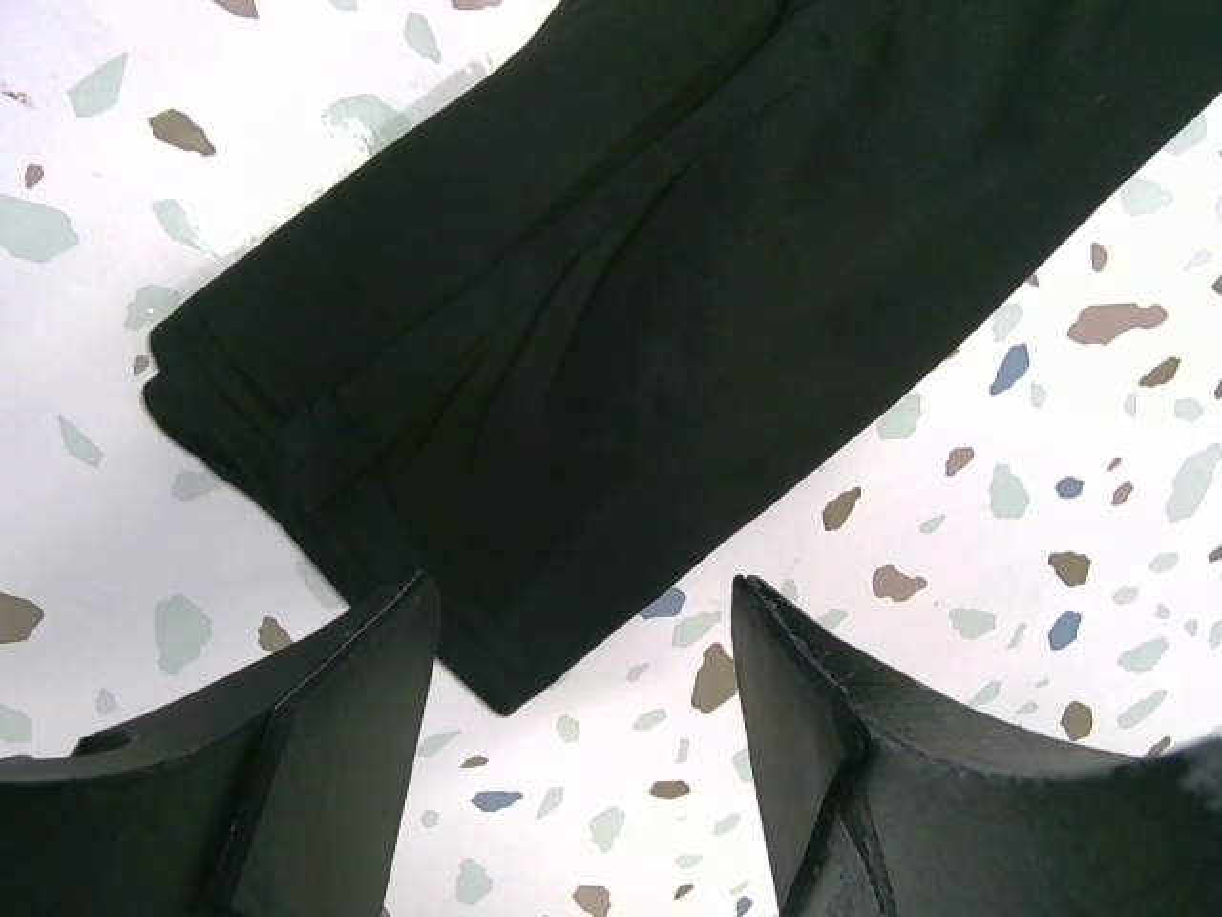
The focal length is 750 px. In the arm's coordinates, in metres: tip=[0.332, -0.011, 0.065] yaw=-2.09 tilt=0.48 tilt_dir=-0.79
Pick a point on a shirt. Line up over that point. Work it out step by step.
Shirt: at (631, 325)
Spot straight below the gripper: (562, 485)
Error right in the picture ≈ 0.018 m
Error up in the picture ≈ 0.041 m
Picture right, in the arm's axes = (cos(yaw), sin(yaw)) = (cos(-2.09), sin(-2.09)) = (-0.496, -0.868)
Picture up, in the arm's axes = (-sin(yaw), cos(yaw)) = (0.868, -0.496)
Move = error right * picture right + error up * picture up = 0.018 * (-0.496, -0.868) + 0.041 * (0.868, -0.496) = (0.027, -0.036) m
Goal = tip + move = (0.332, -0.011) + (0.027, -0.036) = (0.359, -0.047) m
Length of the move = sqrt(0.027^2 + (-0.036)^2) = 0.045 m
Already lined up (within 0.02 m)? 0.045 >= 0.02, so no
